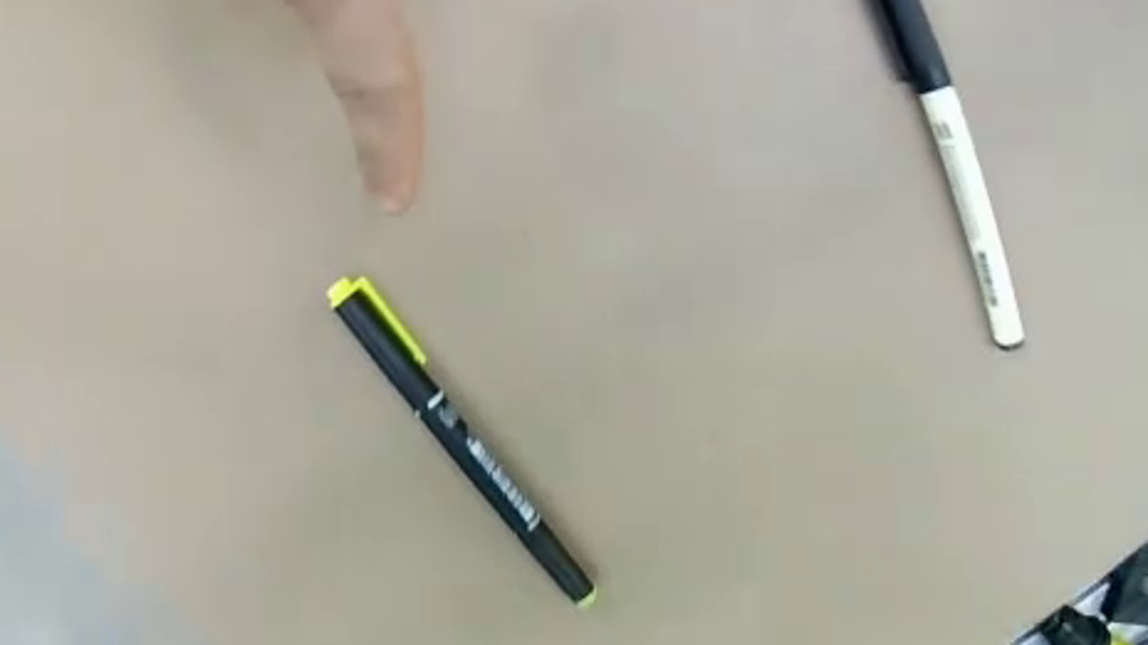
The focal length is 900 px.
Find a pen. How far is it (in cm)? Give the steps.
Pixel: (359, 307)
Edges: (340, 280), (590, 602)
Size in pixels = sqrt((590 - 340)^2 + (602 - 280)^2) = 408 px
True size: about 13.4 cm
Distance = focal length * true size / size in pixels = 900 * 13.4 / 408 = 29.6 cm
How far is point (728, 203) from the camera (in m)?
0.27
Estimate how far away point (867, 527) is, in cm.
29.2
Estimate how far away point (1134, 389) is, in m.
0.27
